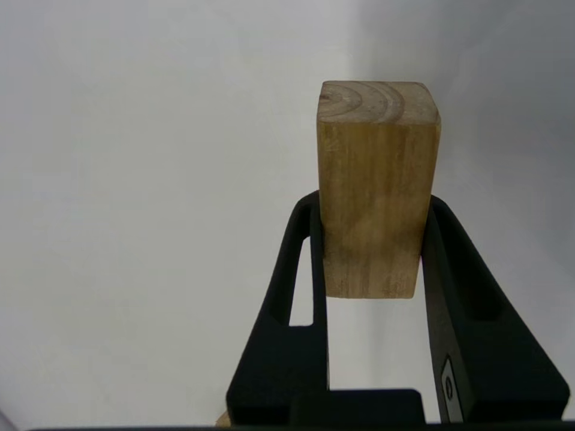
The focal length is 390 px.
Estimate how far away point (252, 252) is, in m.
0.21
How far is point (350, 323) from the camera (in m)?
0.23
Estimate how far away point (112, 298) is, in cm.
26.2
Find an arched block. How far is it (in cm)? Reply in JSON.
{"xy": [379, 186], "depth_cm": 9.9}
